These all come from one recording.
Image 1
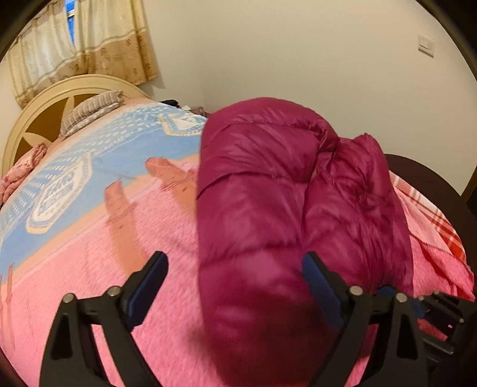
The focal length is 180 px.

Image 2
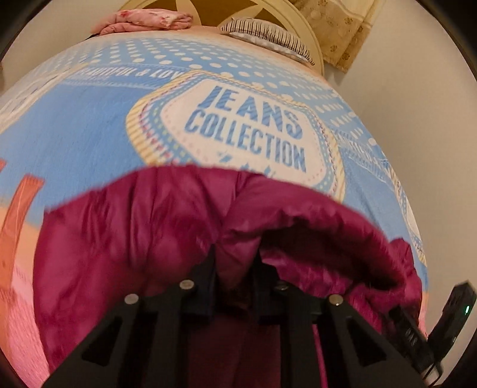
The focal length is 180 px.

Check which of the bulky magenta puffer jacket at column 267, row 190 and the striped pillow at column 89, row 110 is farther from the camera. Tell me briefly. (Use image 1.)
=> Looks like the striped pillow.
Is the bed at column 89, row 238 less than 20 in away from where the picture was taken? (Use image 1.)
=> yes
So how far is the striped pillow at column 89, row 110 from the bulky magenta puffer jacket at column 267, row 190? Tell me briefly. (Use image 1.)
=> The distance is about 58.0 in.
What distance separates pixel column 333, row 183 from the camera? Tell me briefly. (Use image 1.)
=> Pixel column 333, row 183 sits about 6.3 in away.
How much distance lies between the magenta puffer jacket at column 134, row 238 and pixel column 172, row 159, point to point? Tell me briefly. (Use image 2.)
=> Estimated: 3.8 in.
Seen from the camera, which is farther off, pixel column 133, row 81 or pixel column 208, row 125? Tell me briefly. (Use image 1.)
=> Pixel column 133, row 81 is the more distant one.
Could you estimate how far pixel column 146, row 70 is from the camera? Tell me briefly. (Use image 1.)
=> 46.3 in or so.
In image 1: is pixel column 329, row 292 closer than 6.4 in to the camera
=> yes
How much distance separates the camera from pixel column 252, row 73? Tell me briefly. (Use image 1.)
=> It's 42.1 in away.
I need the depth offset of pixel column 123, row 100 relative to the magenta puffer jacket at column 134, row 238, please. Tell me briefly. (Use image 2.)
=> 3.9 in farther.
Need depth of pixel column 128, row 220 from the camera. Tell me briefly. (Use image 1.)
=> The camera is 9.4 in from pixel column 128, row 220.
